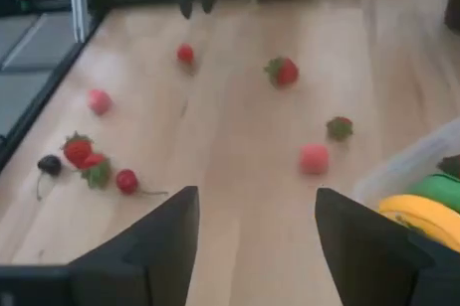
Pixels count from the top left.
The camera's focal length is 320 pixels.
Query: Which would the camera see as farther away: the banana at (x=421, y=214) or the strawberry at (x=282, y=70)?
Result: The strawberry.
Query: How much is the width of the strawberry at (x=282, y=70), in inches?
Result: Approx. 1.4 in.
